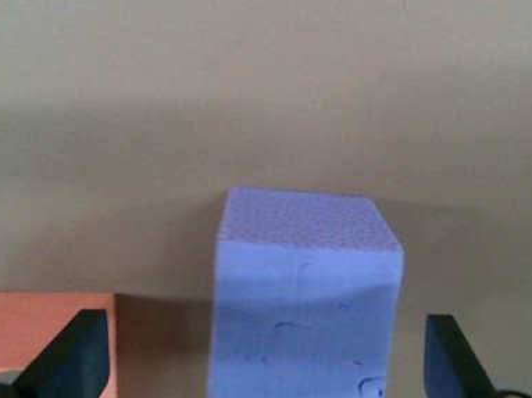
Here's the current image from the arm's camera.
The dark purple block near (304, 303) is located 0.6 inches from the end effector's fingertips.
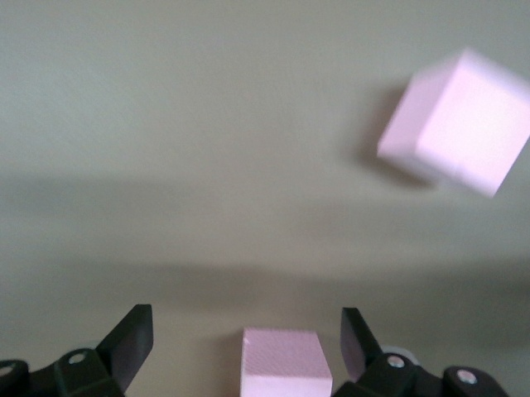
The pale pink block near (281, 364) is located 2.6 inches from the end effector's fingertips.
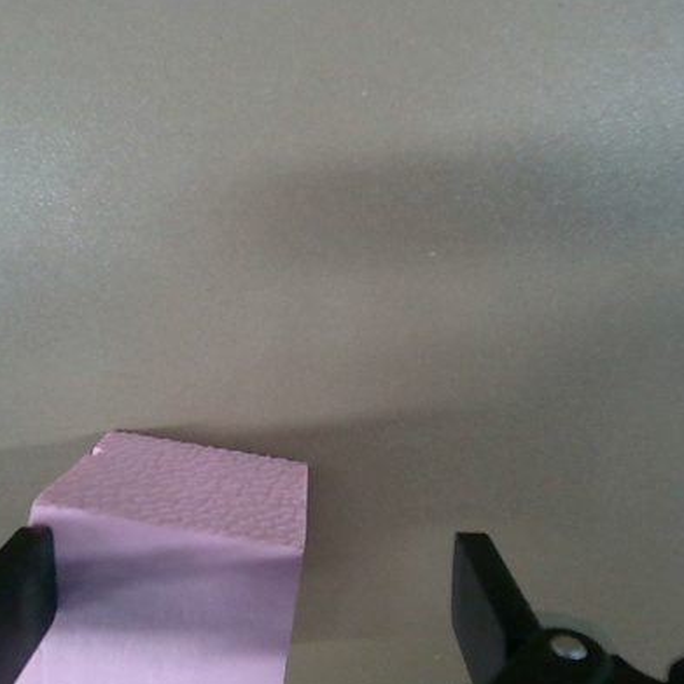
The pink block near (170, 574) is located 1.1 inches from the end effector's fingertips.
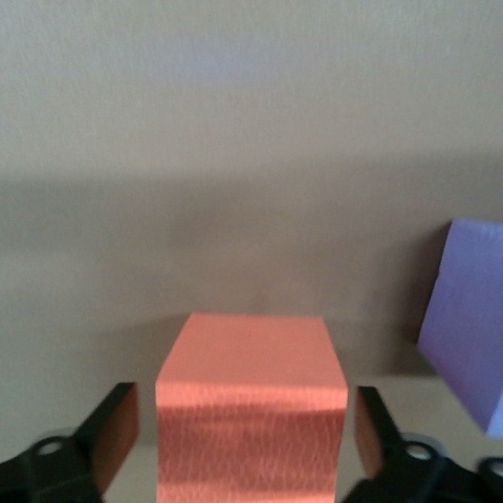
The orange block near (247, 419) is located 1.7 inches from the end effector's fingertips.
